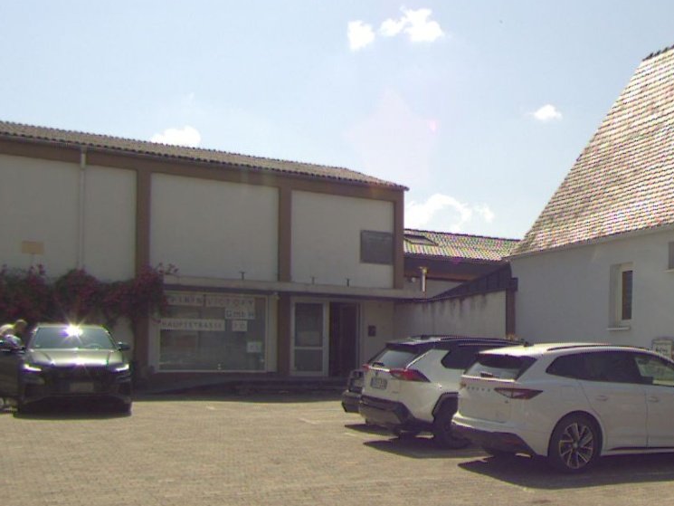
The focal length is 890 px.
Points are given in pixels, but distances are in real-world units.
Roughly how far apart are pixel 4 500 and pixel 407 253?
23.0 meters

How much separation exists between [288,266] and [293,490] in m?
17.7

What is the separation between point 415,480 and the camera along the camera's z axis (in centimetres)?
989

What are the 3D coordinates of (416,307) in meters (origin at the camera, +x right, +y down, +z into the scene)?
(2.35, 1.51, 25.99)

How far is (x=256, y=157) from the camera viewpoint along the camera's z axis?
94.5 ft

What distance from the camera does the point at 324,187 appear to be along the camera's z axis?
27450 millimetres

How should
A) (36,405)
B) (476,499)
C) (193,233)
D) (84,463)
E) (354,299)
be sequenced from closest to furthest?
(476,499)
(84,463)
(36,405)
(193,233)
(354,299)

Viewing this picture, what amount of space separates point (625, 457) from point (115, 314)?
53.1ft

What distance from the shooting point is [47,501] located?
8.69 meters

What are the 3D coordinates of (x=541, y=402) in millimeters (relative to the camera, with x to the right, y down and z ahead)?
(2521, 1763, 10667)

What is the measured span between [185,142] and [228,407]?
14699 mm

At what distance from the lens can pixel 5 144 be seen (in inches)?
933

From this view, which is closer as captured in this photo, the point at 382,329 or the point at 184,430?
the point at 184,430

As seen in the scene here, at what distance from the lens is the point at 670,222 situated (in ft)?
51.4

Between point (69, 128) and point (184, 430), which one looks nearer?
point (184, 430)

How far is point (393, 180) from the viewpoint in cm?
2809

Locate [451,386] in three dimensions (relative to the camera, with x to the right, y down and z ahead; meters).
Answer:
(1.53, 1.70, 11.71)

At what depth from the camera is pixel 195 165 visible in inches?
1007

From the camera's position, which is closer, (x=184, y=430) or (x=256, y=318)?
(x=184, y=430)

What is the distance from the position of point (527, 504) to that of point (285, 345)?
17855 millimetres

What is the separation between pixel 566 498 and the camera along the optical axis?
8.78m

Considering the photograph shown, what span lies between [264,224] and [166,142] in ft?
14.7

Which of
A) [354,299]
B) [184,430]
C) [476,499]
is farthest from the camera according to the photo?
[354,299]
